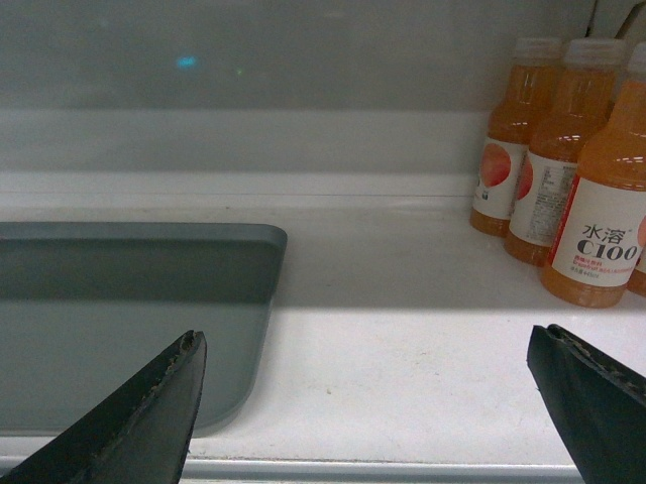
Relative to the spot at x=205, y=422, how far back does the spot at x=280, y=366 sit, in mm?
46 mm.
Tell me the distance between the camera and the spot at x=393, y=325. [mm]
321 mm.
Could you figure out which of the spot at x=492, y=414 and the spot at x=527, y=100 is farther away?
The spot at x=527, y=100.
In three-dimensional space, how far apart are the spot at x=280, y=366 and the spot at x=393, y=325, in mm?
97 mm.
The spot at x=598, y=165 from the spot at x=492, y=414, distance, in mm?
202 mm.
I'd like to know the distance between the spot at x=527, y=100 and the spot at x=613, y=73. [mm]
81 mm.
